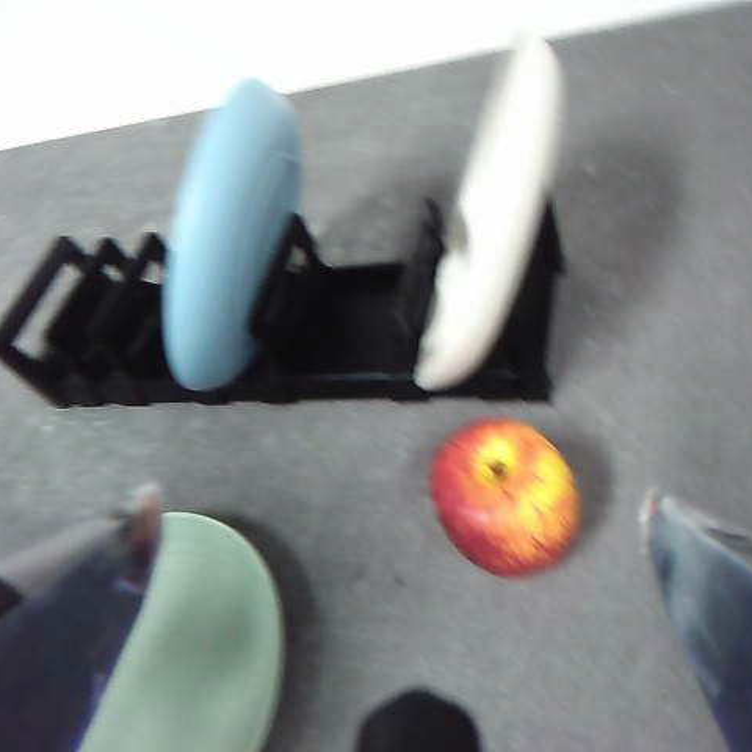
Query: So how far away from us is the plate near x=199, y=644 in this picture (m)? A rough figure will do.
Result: 0.40
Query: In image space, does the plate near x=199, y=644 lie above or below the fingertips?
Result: below
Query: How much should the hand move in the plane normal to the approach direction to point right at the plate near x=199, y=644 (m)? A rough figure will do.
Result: 0.12 left, 0.21 down
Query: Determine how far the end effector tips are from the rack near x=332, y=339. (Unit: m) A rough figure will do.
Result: 0.38
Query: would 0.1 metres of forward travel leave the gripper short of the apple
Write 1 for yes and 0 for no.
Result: 1
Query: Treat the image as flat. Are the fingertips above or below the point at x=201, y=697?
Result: above
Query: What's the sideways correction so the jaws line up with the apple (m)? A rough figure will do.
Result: 0.05 right
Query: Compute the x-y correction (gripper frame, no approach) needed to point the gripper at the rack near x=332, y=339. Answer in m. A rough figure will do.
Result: 0.05 left, 0.09 down
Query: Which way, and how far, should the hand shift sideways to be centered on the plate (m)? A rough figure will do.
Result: 0.12 left
